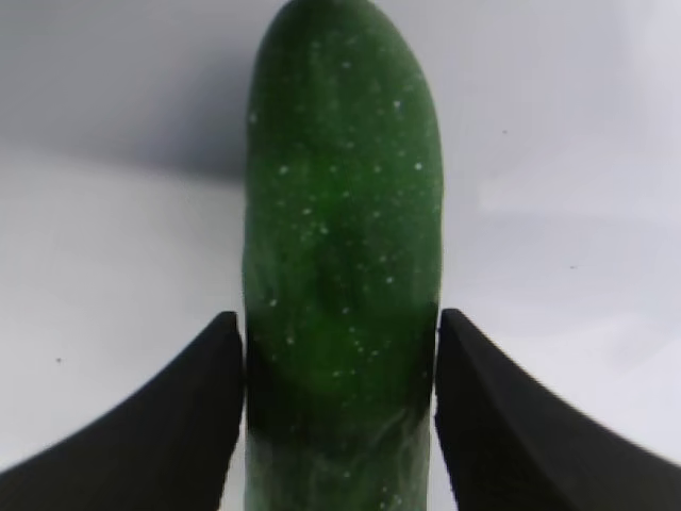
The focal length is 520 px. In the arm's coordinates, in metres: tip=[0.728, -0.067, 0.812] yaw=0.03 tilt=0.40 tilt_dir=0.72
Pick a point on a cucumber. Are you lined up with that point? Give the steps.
Cucumber: at (341, 234)
Going straight down, the gripper lands at: (337, 346)
Offset right in the picture ~ -0.006 m
Offset up in the picture ~ 0.029 m
Picture right, in the arm's axes = (cos(yaw), sin(yaw)) = (cos(0.03), sin(0.03)) = (1.000, 0.030)
Picture up, in the arm's axes = (-sin(yaw), cos(yaw)) = (-0.030, 1.000)
Move = offset right * picture right + offset up * picture up = -0.006 * (1.000, 0.030) + 0.029 * (-0.030, 1.000) = (-0.007, 0.029) m
New position = tip + move = (0.728, -0.067) + (-0.007, 0.029) = (0.721, -0.038) m
Distance to move = sqrt((-0.007)**2 + 0.029**2) = 0.030 m
Lined up (within 0.02 m)? 0.030 >= 0.02, so no
